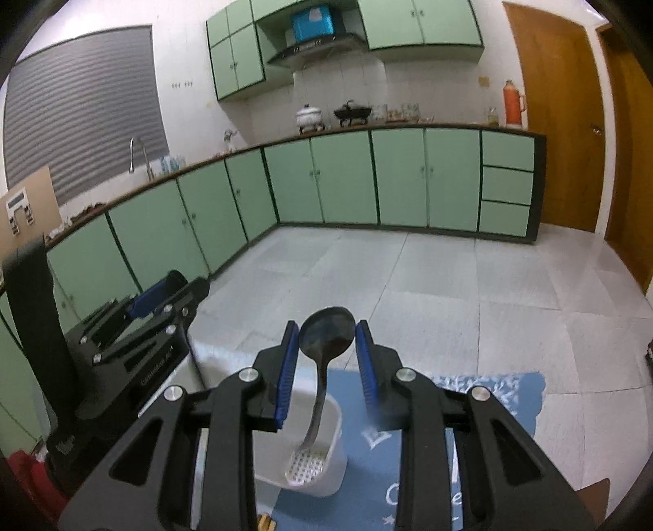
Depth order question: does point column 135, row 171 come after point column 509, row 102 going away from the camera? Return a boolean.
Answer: true
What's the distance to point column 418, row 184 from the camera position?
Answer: roughly 5.0 ft
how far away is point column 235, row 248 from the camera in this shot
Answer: roughly 5.9 ft
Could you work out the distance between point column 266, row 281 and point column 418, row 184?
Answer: roughly 3.8 ft
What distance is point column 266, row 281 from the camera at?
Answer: roughly 4.9 ft
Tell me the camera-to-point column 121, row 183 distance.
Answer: roughly 4.3 ft
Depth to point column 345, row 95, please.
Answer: roughly 6.0 ft
